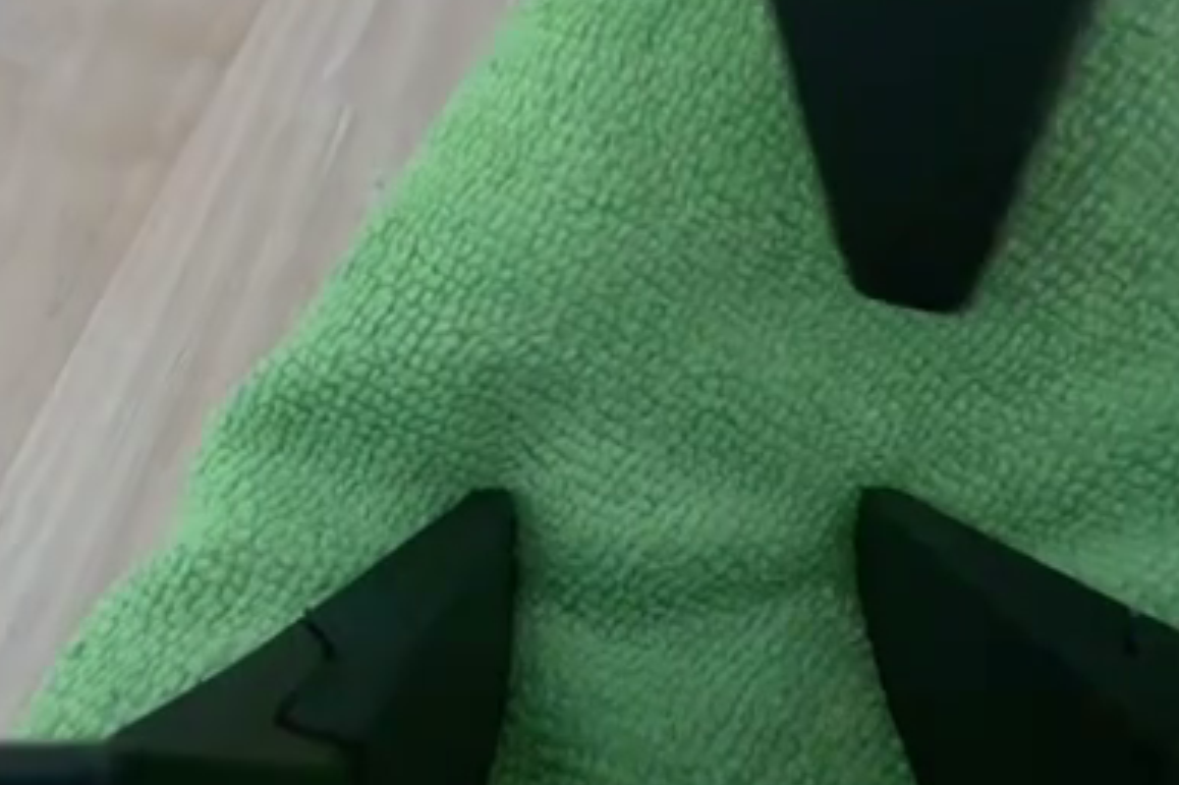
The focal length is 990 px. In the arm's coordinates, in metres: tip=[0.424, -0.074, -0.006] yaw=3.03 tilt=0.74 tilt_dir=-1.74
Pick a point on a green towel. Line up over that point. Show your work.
Green towel: pixel (670, 636)
Where the gripper would land: (691, 542)
Offset right in the picture ~ -0.003 m
Offset up in the picture ~ -0.010 m
Picture right, in the arm's axes = (cos(yaw), sin(yaw)) = (cos(3.03), sin(3.03)) = (-0.994, 0.111)
Picture up, in the arm's axes = (-sin(yaw), cos(yaw)) = (-0.111, -0.994)
Move = offset right * picture right + offset up * picture up = -0.003 * (-0.994, 0.111) + (-0.010) * (-0.111, -0.994) = (0.004, 0.010) m
Target = tip + move = (0.424, -0.074) + (0.004, 0.010) = (0.428, -0.064) m
Distance to move = sqrt(0.004**2 + 0.010**2) = 0.011 m
Lined up before moving (within 0.02 m)? 0.011 < 0.02, so yes
